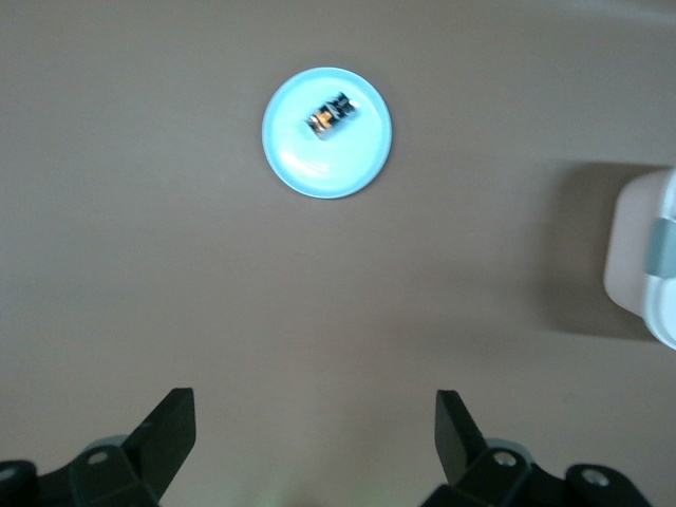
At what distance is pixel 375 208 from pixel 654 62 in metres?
0.44

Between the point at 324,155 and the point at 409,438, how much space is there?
1.540ft

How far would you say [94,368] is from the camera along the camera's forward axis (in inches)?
26.97

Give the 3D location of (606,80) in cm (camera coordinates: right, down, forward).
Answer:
(37.8, -25.2, 57.7)

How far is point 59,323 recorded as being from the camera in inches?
26.75

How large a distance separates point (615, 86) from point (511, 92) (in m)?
0.14

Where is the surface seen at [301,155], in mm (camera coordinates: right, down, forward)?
(-60, -153, 613)

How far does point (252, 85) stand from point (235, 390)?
1.585 ft

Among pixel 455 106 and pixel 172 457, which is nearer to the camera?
pixel 172 457

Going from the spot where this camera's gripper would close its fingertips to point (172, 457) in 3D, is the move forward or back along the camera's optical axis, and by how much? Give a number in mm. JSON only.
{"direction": "back", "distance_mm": 33}

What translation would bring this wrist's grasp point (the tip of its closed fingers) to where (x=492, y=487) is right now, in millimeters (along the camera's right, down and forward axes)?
(45, -10, -71)

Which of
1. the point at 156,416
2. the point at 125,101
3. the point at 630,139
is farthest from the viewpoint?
the point at 125,101

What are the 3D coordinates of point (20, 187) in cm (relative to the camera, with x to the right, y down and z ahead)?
(-51.7, -11.4, 65.4)

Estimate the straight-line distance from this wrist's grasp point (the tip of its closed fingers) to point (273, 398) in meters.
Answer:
0.54

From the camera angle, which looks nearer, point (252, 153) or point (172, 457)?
point (172, 457)

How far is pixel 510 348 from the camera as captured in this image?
633 millimetres

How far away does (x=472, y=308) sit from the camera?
0.63 metres

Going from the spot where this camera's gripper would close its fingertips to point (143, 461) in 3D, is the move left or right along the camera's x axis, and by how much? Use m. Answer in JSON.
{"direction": "left", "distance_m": 0.046}

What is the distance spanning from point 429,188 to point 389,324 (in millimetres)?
218

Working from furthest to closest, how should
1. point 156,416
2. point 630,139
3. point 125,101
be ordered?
point 125,101 > point 630,139 > point 156,416

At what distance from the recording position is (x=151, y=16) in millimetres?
608

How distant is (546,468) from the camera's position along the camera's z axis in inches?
25.74

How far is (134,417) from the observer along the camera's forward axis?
69.2 cm

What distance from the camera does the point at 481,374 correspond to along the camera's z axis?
25.26 inches

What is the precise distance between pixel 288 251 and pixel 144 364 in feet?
1.03

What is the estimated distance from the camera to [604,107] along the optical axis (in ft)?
1.91
